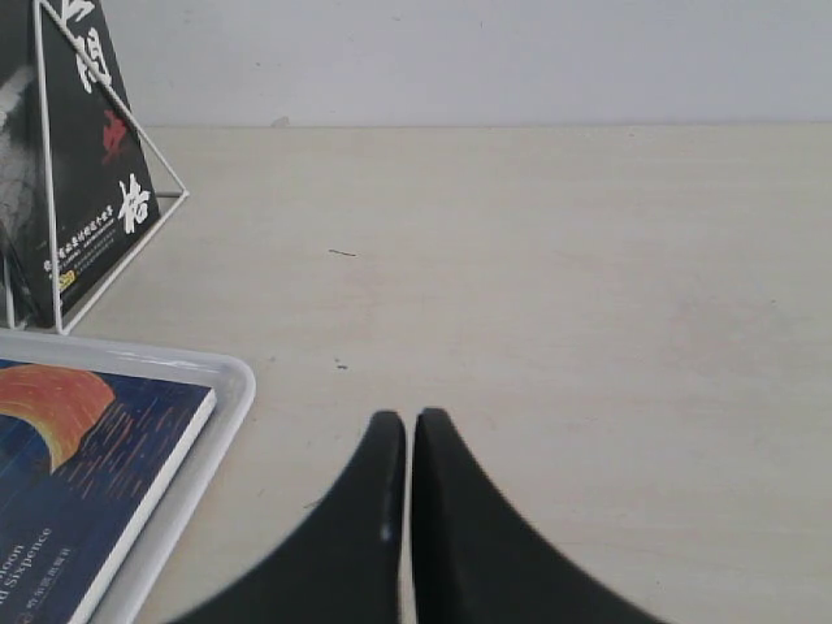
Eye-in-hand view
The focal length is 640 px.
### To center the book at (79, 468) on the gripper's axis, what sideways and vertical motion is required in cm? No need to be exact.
left by 15 and down by 11

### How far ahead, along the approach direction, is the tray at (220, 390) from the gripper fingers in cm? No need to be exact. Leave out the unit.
20

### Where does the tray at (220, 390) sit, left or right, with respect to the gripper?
left

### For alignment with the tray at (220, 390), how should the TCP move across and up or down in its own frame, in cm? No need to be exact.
left by 10 and down by 10

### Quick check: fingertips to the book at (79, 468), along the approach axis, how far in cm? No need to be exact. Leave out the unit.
14

